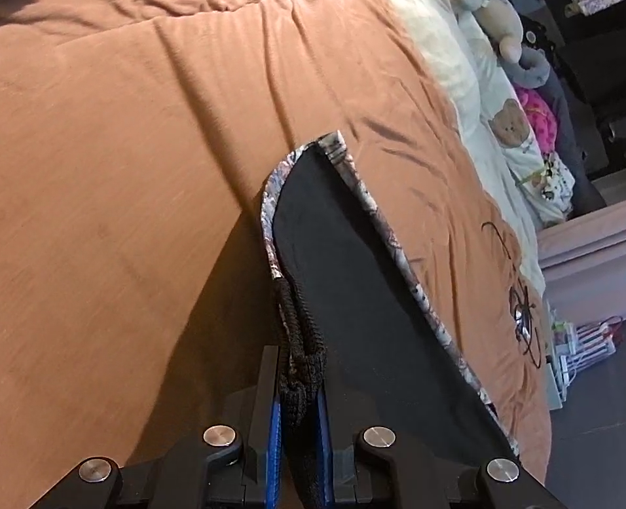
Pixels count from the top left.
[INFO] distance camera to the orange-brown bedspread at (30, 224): 5.9 in
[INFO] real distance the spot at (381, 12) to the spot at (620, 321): 73.0 in
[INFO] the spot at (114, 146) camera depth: 7.9 in
